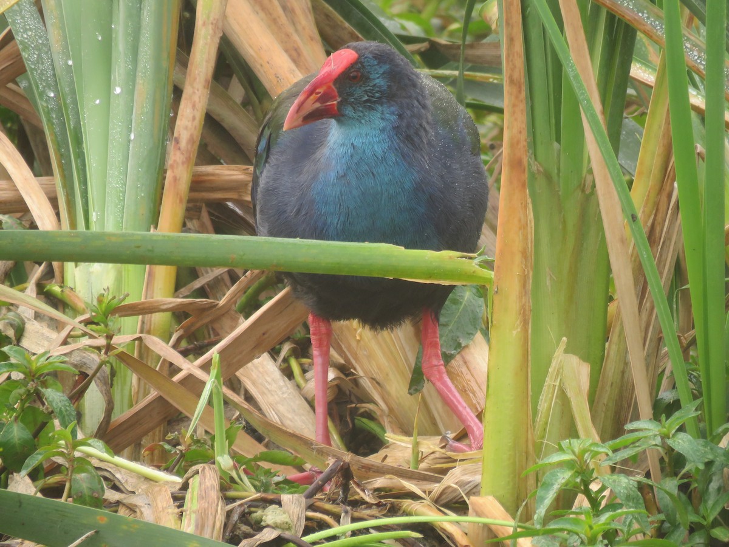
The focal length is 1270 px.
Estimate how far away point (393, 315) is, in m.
0.807
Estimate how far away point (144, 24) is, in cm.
79.7
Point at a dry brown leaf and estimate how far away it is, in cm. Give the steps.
Pixel: (229, 358)
Endpoints: (108, 442), (299, 302)
Span in pixels = √((299 − 108)² + (442 − 302)²) = 237 px
Real span ≈ 14.5 cm
Distance = focal length × real span / span in pixels = 1270 × 14.5 / 237 = 77.7 cm
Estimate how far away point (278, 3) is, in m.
0.893
